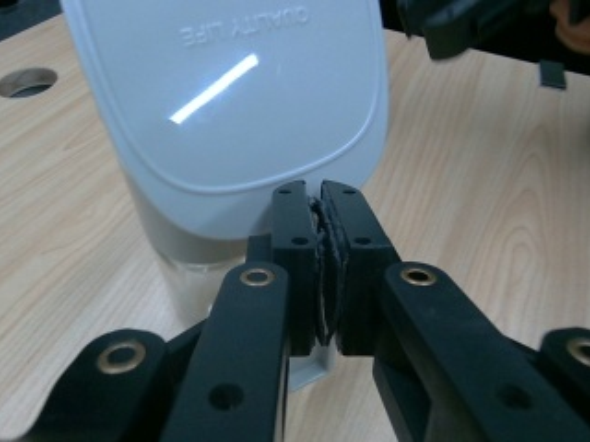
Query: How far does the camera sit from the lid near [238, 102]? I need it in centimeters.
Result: I'd estimate 12.3 cm.
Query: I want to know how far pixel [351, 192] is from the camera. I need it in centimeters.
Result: About 11.1 cm from the camera.
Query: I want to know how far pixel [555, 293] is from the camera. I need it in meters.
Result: About 0.212 m from the camera.
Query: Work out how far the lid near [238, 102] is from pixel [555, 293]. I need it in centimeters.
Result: ~19.3 cm
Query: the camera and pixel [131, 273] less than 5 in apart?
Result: No.
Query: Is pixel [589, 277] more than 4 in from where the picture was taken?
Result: Yes.
